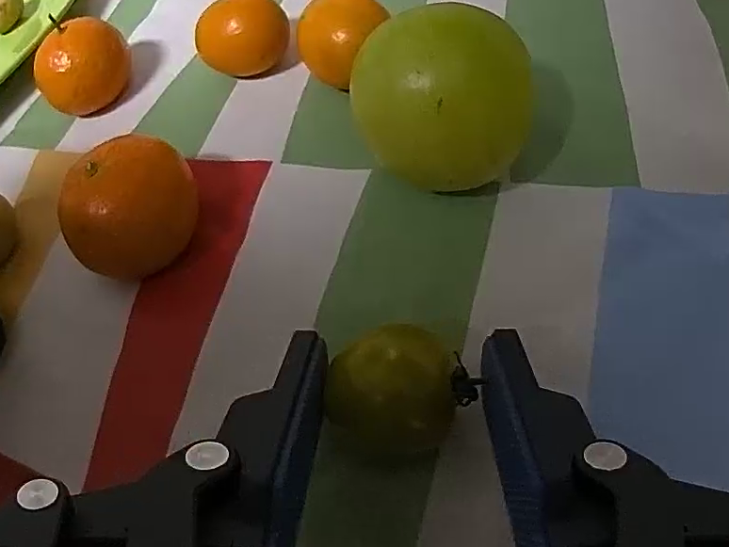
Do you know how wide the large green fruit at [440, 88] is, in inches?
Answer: approximately 1.8 inches
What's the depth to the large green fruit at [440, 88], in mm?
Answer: approximately 133 millimetres
